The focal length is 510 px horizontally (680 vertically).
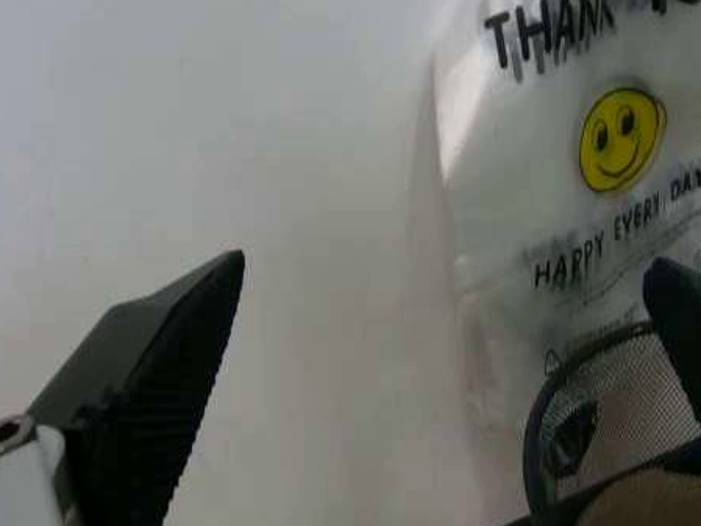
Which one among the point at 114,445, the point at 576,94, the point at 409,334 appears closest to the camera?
the point at 114,445

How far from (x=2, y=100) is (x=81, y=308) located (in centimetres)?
12.4

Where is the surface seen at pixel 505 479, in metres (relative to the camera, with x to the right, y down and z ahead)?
(0.162, 0.171, 0.515)

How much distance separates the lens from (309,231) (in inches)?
16.64

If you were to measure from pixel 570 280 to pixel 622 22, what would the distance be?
16.6 cm

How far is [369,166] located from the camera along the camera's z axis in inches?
16.28

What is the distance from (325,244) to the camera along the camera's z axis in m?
0.427

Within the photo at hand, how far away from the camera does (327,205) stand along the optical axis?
0.418 metres

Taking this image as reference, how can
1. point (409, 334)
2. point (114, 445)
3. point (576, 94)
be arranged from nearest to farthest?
point (114, 445)
point (576, 94)
point (409, 334)

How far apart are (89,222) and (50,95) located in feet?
0.234

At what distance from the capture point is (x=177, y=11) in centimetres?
37.0

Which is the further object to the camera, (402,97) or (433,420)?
(433,420)

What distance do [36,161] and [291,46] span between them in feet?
0.634

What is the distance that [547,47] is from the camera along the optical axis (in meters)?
0.357

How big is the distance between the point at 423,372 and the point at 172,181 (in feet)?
0.813

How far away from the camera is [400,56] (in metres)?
0.394

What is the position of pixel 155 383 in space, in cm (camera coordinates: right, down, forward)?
(-3.3, 1.6, 9.0)

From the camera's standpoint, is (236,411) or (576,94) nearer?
(576,94)

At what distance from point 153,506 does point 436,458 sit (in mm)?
439

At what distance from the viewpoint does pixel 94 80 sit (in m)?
0.377

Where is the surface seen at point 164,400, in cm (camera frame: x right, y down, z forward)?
(-3.3, 1.8, 9.3)

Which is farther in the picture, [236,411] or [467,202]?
[236,411]

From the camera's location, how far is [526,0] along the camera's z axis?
1.154 ft
